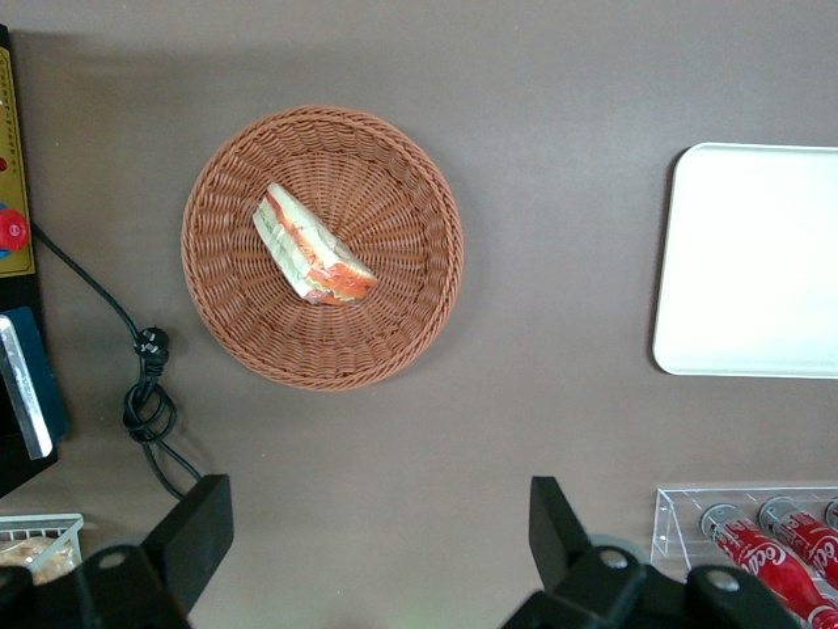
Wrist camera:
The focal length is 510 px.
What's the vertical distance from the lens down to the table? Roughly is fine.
59 centimetres
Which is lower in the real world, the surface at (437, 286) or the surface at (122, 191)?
The surface at (122, 191)
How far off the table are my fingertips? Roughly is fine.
43 centimetres
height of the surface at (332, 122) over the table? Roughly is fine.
5 centimetres
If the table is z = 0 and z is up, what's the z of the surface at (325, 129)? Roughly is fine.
4 centimetres
